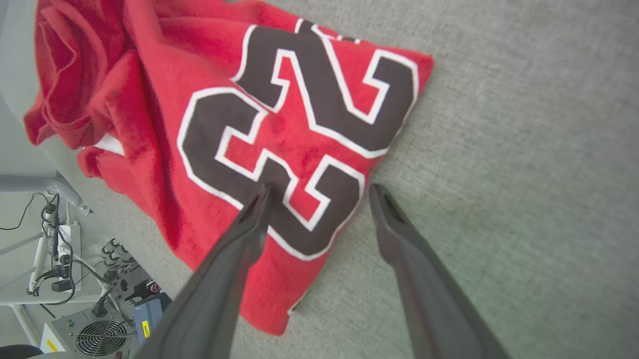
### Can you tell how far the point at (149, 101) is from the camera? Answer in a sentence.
In camera coordinates, the point at (149, 101) has a depth of 5.4 in.

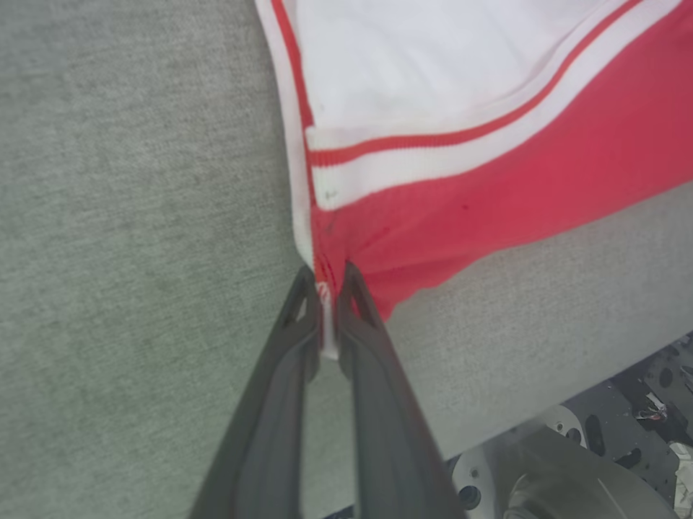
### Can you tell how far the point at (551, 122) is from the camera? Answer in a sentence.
In camera coordinates, the point at (551, 122) has a depth of 5.3 in.

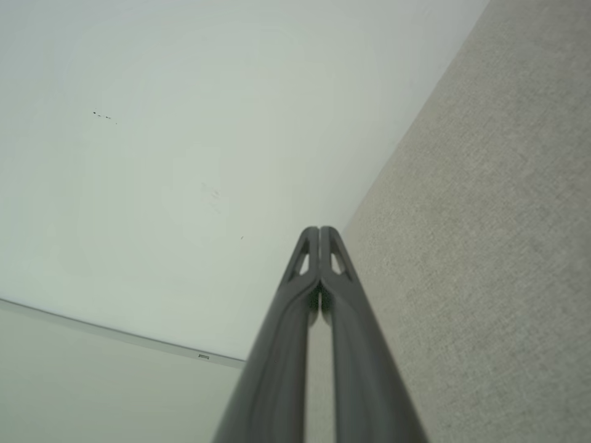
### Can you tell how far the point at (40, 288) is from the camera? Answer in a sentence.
In camera coordinates, the point at (40, 288) has a depth of 39.5 in.

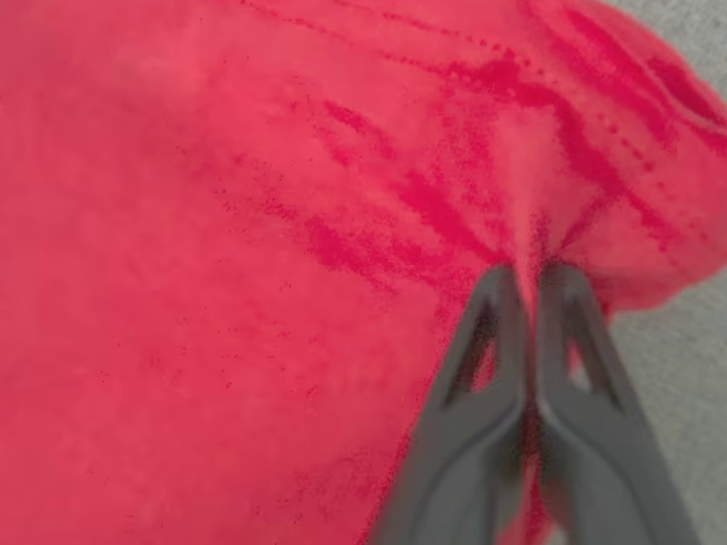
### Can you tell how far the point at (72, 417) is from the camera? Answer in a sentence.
In camera coordinates, the point at (72, 417) has a depth of 7.2 in.

